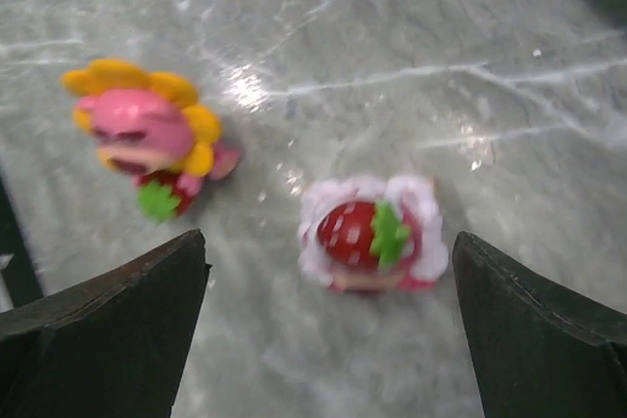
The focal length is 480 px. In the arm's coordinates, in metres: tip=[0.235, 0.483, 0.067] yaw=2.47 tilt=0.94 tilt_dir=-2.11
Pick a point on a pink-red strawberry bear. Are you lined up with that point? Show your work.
Pink-red strawberry bear: at (368, 234)
Going straight down, the gripper lands at: (328, 244)
Offset right in the picture ≈ 0.015 m
Offset up in the picture ≈ 0.004 m
Picture right, in the arm's axes = (cos(yaw), sin(yaw)) = (cos(2.47), sin(2.47)) = (-0.783, 0.622)
Picture up, in the arm's axes = (-sin(yaw), cos(yaw)) = (-0.622, -0.783)
Move = offset right · picture right + offset up · picture up = 0.015 · (-0.783, 0.622) + 0.004 · (-0.622, -0.783) = (-0.014, 0.006) m
Goal = tip + move = (0.235, 0.483) + (-0.014, 0.006) = (0.221, 0.489) m
Length of the move = √((-0.014)² + 0.006²) = 0.015 m
Lined up (within 0.02 m)? 0.015 < 0.02, so yes
